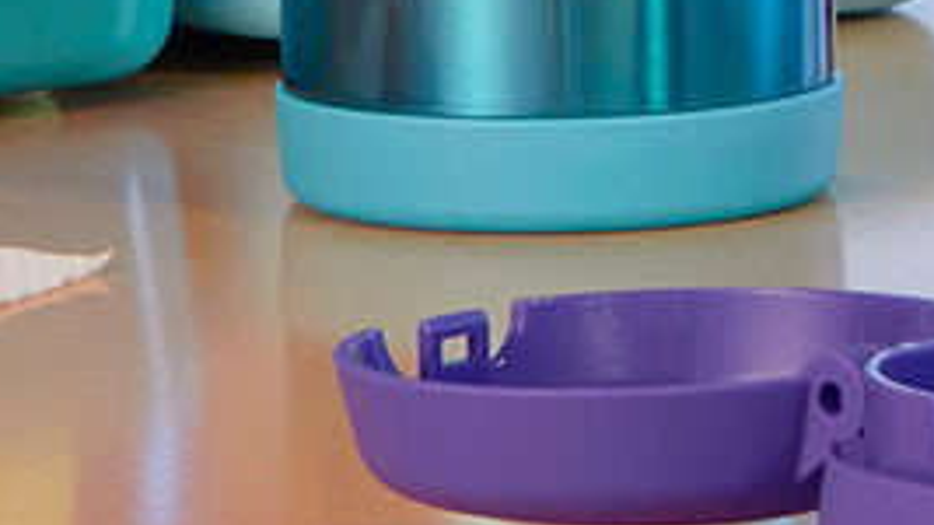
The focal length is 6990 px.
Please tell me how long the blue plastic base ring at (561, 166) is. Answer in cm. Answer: 9.2
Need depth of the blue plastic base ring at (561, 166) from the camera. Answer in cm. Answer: 117.7
